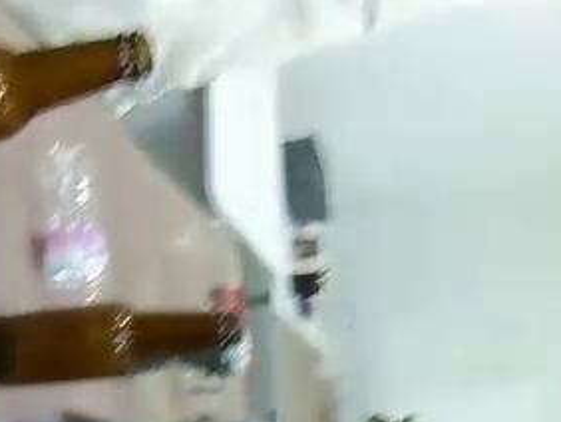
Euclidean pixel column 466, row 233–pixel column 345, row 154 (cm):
83
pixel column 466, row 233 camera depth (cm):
374
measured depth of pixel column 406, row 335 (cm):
368
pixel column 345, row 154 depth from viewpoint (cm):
345
